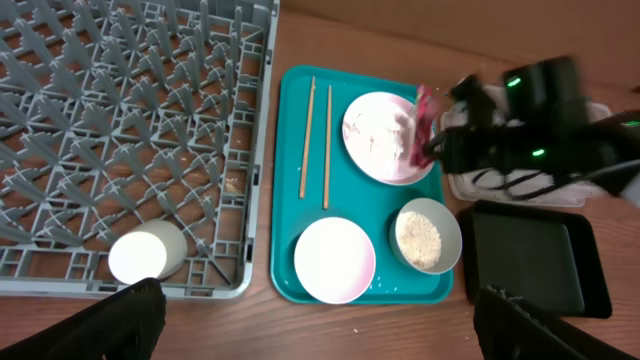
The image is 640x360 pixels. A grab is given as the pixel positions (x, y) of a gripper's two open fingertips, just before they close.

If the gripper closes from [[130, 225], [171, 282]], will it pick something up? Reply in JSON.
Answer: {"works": true}

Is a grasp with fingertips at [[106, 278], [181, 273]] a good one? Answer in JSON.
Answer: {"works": true}

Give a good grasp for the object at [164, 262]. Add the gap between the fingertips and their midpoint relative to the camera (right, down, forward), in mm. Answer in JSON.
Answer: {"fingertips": [[125, 230], [180, 274]], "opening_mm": 79, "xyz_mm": [-191, 81, 366]}

